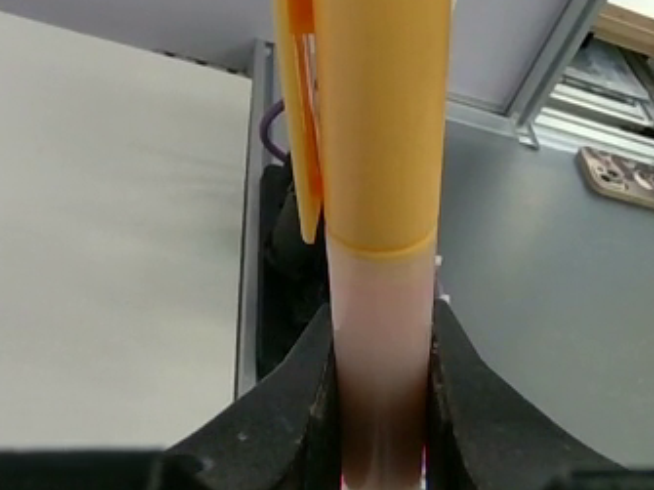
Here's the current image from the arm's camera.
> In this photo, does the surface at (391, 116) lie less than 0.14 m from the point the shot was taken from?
Yep.
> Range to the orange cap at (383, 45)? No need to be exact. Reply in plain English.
It's roughly 0.07 m from the lens.
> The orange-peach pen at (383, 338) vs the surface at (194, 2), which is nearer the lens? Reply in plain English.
That's the orange-peach pen at (383, 338).
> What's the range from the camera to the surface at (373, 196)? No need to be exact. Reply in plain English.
Close to 0.09 m.
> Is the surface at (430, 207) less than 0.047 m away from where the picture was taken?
Nope.
